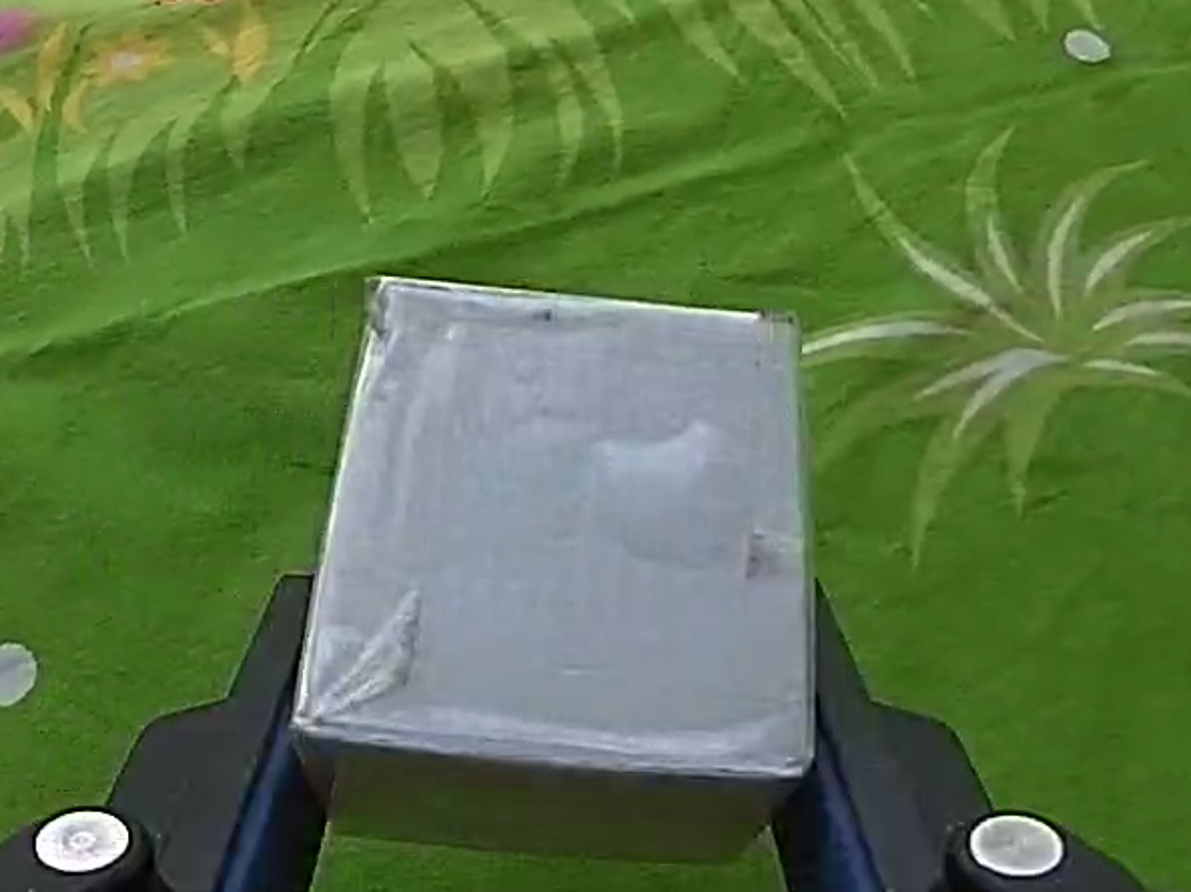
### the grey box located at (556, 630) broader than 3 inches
No

